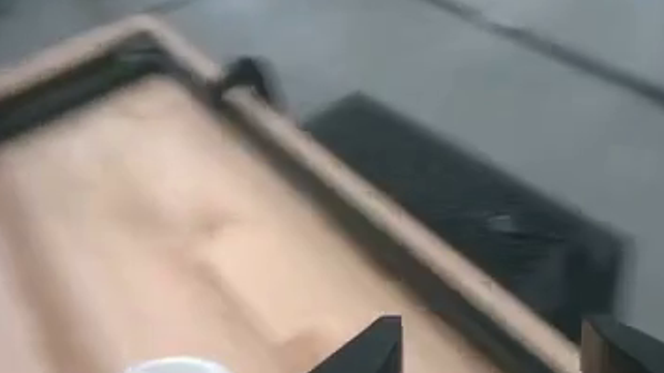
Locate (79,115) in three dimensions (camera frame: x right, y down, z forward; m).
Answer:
(-0.266, -0.075, 0.715)

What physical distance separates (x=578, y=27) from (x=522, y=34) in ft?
0.742

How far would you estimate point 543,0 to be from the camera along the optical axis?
100.99 inches

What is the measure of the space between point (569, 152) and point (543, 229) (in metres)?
1.127

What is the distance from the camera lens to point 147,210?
0.576 metres

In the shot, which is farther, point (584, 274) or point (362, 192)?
point (584, 274)

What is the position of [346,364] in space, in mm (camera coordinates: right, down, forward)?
(2, 25, 83)

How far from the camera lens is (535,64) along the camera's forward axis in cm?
222.2

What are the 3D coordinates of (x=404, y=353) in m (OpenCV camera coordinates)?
(0.050, 0.115, 0.410)

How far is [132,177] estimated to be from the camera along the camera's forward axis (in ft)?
2.030

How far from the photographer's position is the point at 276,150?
23.56 inches

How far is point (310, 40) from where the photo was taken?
2.706m

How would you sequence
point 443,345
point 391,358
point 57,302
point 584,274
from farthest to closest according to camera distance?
point 584,274
point 57,302
point 443,345
point 391,358

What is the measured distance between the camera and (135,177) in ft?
2.026

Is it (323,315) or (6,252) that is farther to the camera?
(6,252)

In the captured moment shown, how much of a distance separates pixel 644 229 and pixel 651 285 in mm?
194

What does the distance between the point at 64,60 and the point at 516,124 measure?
4.900 ft

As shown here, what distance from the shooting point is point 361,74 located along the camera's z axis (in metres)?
2.410

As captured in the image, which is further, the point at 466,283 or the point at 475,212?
the point at 475,212

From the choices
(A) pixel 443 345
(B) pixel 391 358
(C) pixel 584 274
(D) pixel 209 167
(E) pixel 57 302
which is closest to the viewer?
(B) pixel 391 358

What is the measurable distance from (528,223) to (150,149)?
481 millimetres

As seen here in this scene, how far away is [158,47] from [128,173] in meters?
0.238

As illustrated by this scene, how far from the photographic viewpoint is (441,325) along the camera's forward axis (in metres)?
0.420
